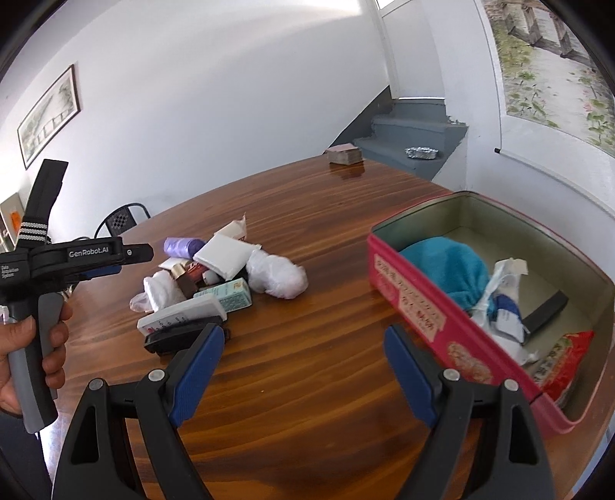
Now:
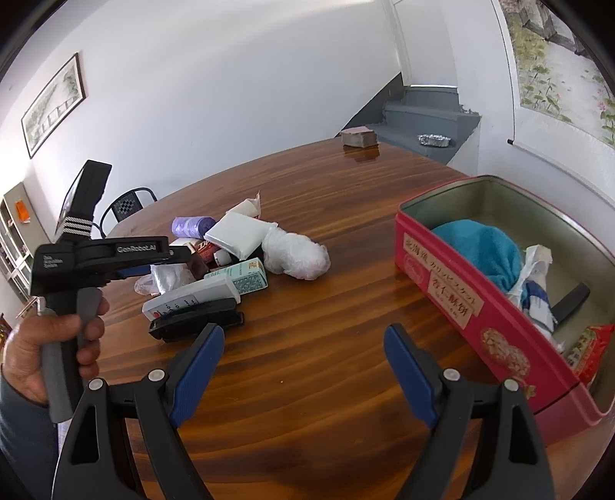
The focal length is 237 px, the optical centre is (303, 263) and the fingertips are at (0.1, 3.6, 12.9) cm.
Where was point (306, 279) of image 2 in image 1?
[285, 298]
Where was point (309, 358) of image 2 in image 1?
[288, 369]
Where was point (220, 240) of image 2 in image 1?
[208, 261]
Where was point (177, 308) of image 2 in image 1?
[169, 325]
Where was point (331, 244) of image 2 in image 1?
[312, 263]
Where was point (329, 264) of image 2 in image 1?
[308, 284]
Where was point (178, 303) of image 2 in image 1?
[170, 320]
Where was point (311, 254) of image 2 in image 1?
[290, 275]
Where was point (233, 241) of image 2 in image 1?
[220, 262]
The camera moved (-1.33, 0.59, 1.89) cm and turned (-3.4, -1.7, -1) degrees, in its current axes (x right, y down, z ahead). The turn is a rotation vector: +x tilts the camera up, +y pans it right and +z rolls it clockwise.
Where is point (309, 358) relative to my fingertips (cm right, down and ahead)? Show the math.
In image 1: (288, 369)
Lens distortion: too large to triangulate
Depth ≈ 16.7 cm
Right of the camera ≈ 0.5 cm
Down from the camera ≈ 7.1 cm
From the fingertips = (right, down, depth) - fingertips = (0.5, 7.1, 16.7) - (0.1, 3.6, 12.9) = (0.4, 3.5, 3.8) cm
Would closing now pinch that exact spot? no
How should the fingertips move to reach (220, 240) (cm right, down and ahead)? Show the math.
In image 1: (208, 261)
Lens distortion: small
Without the rotation = (208, 261) rotated by (3.4, 1.7, 1) degrees = (216, 245)
Parallax in y = 245 - 240 = 5 px, too small to triangulate
Depth ≈ 26.2 cm
Right of the camera ≈ -9.6 cm
Down from the camera ≈ -2.6 cm
From the fingertips = (right, down, depth) - fingertips = (-9.6, -2.6, 26.2) - (0.1, 3.6, 12.9) = (-9.7, -6.2, 13.3) cm
Would closing now pinch that exact spot? no
